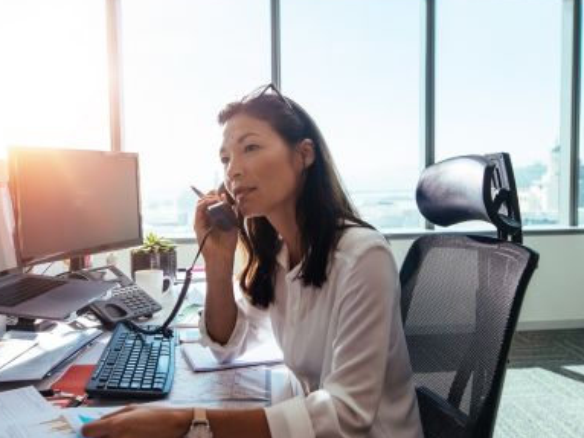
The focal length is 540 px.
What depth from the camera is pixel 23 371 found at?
1075mm

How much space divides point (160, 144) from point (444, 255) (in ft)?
9.09

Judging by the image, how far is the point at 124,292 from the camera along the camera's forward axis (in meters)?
1.72

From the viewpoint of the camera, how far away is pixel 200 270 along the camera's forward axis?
246cm

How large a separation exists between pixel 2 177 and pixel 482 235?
1674 millimetres

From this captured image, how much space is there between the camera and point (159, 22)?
356 cm

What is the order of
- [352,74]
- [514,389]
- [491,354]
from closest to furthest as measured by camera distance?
[491,354]
[514,389]
[352,74]

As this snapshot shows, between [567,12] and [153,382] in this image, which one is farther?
[567,12]

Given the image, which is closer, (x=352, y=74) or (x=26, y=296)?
(x=26, y=296)

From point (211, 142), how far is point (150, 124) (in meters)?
0.43

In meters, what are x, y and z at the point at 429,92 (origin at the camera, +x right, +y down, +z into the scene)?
(0.94, -0.87, 3.66)

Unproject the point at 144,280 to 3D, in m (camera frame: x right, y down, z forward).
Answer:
(-0.53, 0.22, 1.95)

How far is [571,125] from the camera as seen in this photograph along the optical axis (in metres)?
3.74

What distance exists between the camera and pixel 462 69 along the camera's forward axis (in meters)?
3.69

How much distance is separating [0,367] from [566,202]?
3753 millimetres

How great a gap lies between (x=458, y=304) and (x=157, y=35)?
3.09 m

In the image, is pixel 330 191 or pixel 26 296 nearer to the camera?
pixel 330 191

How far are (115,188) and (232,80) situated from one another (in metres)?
1.89

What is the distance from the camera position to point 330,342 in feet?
3.22

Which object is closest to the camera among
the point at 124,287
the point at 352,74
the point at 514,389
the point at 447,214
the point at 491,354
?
the point at 491,354

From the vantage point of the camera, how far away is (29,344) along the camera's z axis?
4.14 ft

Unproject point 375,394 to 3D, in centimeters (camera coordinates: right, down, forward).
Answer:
(14, 28, 87)

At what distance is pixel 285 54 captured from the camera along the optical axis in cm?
358
